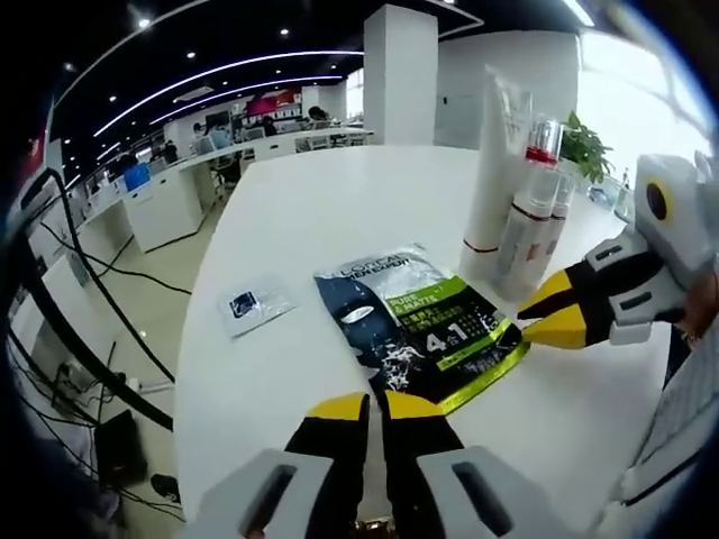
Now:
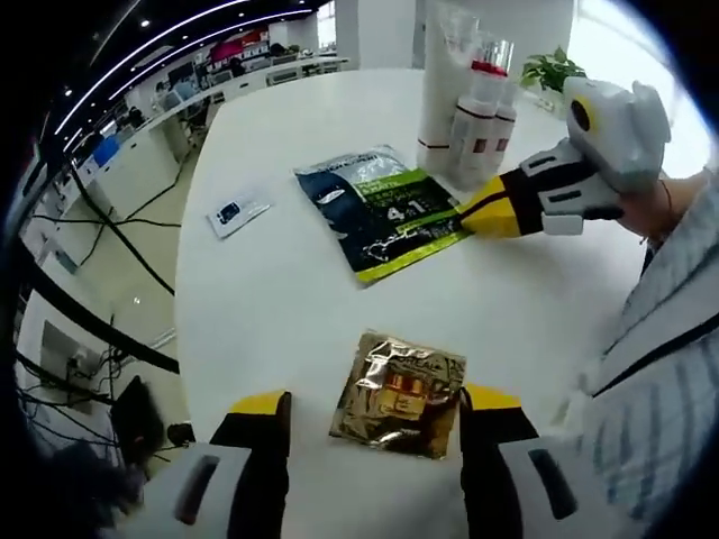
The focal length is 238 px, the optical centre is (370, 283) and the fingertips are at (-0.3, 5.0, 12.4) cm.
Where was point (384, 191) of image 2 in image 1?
[420, 310]
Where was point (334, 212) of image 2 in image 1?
[361, 338]
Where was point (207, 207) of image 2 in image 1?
[220, 290]
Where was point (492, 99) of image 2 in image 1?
[549, 196]
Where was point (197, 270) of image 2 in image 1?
[203, 365]
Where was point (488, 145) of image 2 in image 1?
[540, 250]
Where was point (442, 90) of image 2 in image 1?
[495, 184]
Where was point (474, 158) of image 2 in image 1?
[525, 267]
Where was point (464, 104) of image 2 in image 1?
[520, 203]
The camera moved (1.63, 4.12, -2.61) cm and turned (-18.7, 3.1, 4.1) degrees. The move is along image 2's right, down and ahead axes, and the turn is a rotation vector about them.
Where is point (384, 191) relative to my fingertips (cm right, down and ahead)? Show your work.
In image 1: (420, 310)
Lens distortion: too large to triangulate
Estimated depth: about 19.9 cm
Right of the camera: about 1.2 cm
Down from the camera: about -8.2 cm
From the fingertips = (right, down, depth) - fingertips = (1.2, -8.2, 19.9) - (-0.3, 5.0, 12.4) = (1.5, -13.2, 7.5) cm
Between the fingers? no
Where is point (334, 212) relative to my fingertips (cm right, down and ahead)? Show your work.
In image 1: (361, 338)
Lens distortion: too large to triangulate
Estimated depth: about 18.5 cm
Right of the camera: about -3.0 cm
Down from the camera: about -5.8 cm
From the fingertips = (right, down, depth) - fingertips = (-3.0, -5.8, 18.5) - (-0.3, 5.0, 12.4) = (-2.7, -10.8, 6.1) cm
Between the fingers? no
